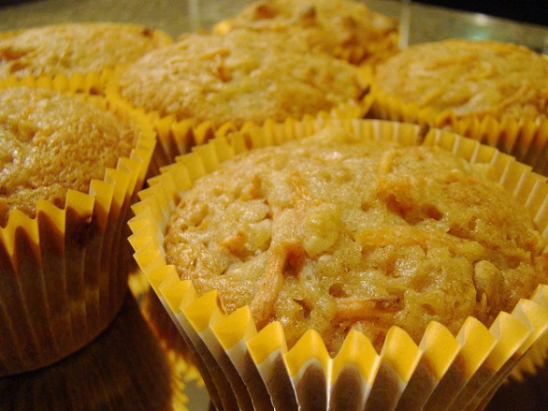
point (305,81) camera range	22.1 cm
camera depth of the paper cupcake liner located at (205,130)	20.7 cm
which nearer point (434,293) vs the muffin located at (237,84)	point (434,293)
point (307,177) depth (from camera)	17.2 cm
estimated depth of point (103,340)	19.2 cm
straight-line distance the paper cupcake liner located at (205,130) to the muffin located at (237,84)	1.7 cm
